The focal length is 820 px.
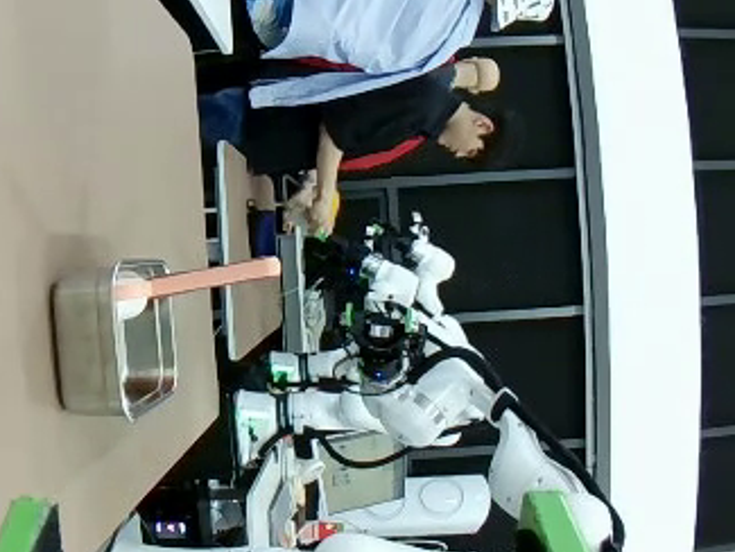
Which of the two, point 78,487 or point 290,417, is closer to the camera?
point 78,487

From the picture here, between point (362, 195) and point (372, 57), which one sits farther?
point (362, 195)

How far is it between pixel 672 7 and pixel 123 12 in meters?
4.361

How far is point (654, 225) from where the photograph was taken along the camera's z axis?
4553mm

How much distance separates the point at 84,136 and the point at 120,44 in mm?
180

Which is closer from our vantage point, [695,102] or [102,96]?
[102,96]

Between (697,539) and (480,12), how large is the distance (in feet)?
12.736

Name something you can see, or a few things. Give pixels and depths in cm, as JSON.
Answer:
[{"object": "steel pan", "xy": [114, 335], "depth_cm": 58.3}]

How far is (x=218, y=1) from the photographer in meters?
1.617

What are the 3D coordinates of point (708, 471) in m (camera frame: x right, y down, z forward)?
(2.120, 1.183, 4.681)

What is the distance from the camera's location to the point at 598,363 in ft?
15.916

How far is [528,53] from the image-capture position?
4798 millimetres

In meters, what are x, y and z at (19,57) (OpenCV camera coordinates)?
(-0.255, -0.163, 0.555)

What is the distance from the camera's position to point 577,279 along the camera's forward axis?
496.3 cm

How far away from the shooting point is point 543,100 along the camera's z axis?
15.821ft

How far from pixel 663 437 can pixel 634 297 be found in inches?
33.93

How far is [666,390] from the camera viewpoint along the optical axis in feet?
15.160

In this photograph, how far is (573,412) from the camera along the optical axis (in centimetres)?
504.3
